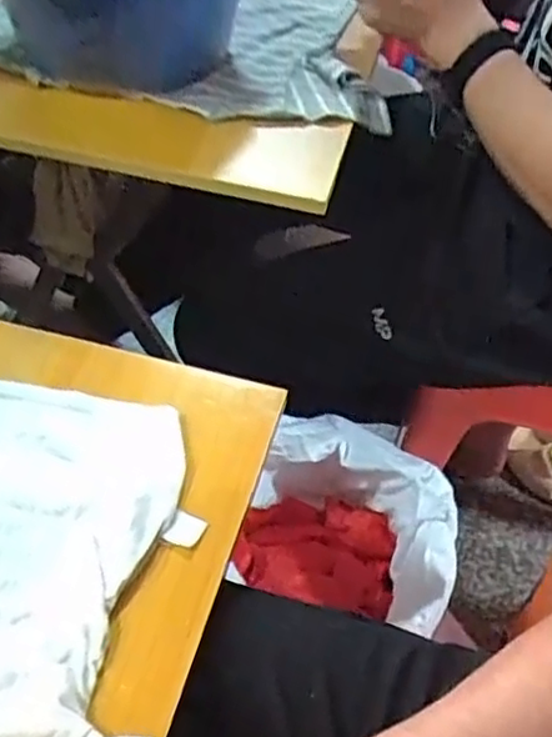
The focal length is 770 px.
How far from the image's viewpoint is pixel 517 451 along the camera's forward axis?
1060 mm

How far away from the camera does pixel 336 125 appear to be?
0.671 meters

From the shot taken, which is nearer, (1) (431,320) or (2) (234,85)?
(2) (234,85)

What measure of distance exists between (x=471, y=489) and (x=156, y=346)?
481 mm

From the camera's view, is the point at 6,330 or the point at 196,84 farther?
the point at 196,84

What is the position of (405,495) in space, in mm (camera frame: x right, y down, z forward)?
(137, 135, 805)

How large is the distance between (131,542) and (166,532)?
21 mm

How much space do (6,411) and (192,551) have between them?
156mm

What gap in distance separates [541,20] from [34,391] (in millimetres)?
515

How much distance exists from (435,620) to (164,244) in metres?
0.508

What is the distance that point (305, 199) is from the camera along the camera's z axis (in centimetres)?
59.4

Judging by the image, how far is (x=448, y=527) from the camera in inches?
29.59

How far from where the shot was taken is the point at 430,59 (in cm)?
67.1

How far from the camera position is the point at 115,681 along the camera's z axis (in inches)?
15.14

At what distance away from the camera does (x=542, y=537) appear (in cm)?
102.9

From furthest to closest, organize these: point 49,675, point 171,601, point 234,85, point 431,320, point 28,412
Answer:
point 431,320 → point 234,85 → point 28,412 → point 171,601 → point 49,675

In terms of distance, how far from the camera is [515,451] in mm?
1060

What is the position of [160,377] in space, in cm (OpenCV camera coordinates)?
(-7.8, 0.7, 52.7)

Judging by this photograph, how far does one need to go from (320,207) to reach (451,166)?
0.176 m

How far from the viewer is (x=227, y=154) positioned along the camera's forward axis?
62.7 cm

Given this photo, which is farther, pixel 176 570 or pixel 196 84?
pixel 196 84

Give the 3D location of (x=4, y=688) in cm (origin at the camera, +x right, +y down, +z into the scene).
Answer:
(-13.3, 15.7, 36.9)

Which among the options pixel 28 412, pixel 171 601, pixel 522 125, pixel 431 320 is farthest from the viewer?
pixel 431 320
